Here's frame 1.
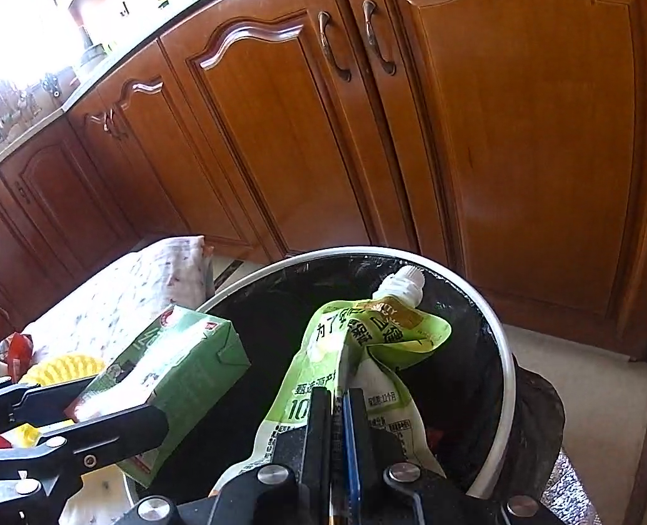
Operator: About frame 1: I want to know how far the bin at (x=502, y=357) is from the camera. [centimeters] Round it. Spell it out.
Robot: fifteen centimetres
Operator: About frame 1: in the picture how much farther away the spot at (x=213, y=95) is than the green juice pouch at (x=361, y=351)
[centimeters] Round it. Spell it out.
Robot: sixty centimetres
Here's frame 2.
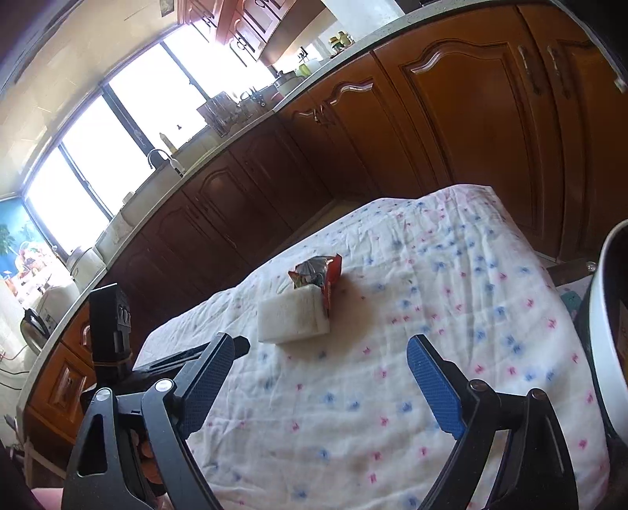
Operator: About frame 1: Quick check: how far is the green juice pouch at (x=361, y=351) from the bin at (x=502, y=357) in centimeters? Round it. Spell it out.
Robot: six centimetres
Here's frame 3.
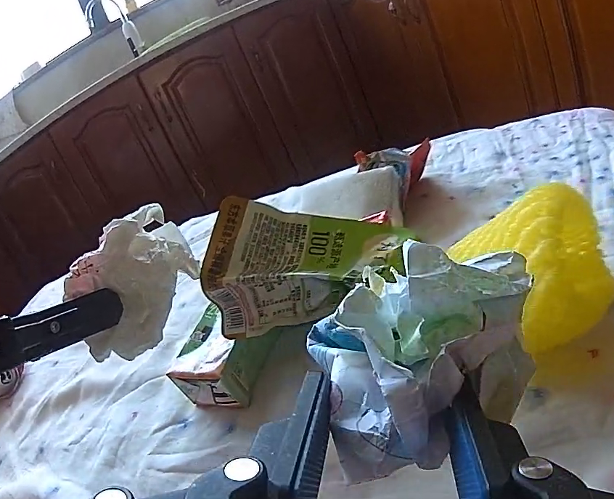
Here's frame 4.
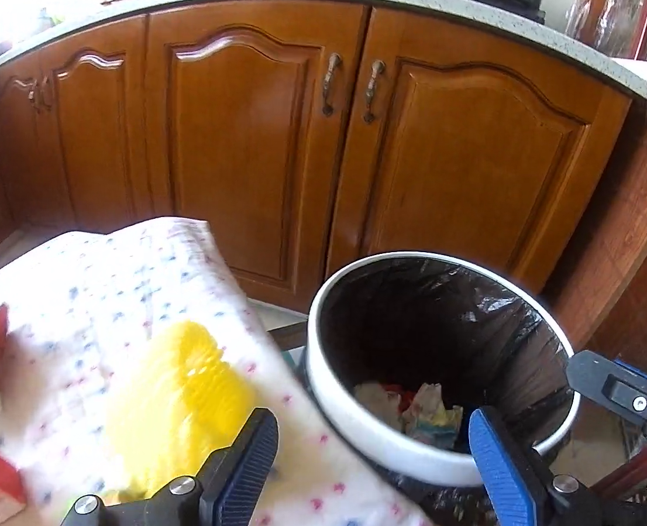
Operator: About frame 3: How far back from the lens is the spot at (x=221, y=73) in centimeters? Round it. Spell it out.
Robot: one hundred forty-four centimetres
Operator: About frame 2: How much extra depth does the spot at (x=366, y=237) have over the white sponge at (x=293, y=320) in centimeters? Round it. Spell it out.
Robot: eight centimetres
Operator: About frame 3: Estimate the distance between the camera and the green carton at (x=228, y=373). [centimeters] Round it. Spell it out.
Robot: twenty-five centimetres
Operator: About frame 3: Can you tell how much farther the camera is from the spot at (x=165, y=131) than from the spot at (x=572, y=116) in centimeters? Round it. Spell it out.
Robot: one hundred eight centimetres
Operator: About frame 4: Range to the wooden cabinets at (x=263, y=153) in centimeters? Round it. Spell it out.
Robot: sixty-nine centimetres
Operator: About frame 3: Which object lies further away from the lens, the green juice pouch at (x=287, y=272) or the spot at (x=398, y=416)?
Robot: the green juice pouch at (x=287, y=272)
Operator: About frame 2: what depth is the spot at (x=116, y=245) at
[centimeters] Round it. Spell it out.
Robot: one hundred forty-two centimetres
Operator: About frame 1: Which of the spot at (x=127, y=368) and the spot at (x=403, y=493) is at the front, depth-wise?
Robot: the spot at (x=403, y=493)
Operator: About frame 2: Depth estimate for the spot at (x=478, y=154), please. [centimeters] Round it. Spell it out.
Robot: fifty-two centimetres
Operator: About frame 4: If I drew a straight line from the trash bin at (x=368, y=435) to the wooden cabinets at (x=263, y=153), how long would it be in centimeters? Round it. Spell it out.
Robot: sixty-one centimetres
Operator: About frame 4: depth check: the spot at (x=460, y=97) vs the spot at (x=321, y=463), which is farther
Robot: the spot at (x=460, y=97)
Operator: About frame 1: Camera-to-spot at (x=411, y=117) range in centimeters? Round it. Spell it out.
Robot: fifty-three centimetres
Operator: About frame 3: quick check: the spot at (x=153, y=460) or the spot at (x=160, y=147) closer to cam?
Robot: the spot at (x=153, y=460)
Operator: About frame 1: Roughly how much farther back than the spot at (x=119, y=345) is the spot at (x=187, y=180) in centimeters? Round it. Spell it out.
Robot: seventy-four centimetres
